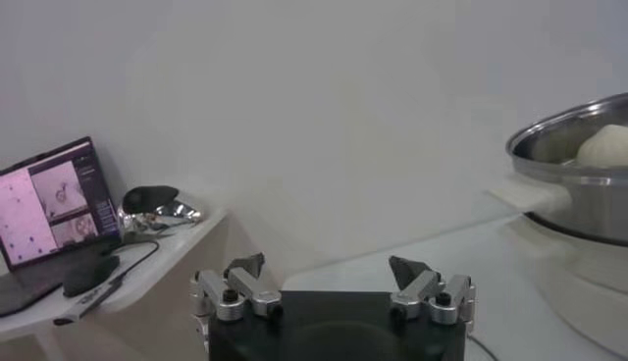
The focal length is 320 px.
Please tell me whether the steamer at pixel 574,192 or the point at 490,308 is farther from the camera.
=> The point at 490,308
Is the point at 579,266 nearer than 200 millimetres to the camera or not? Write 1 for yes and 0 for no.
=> 0
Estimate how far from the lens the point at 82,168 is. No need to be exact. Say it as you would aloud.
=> Seven hundred fifty-two millimetres
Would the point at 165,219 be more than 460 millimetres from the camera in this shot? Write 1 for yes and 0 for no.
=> 1
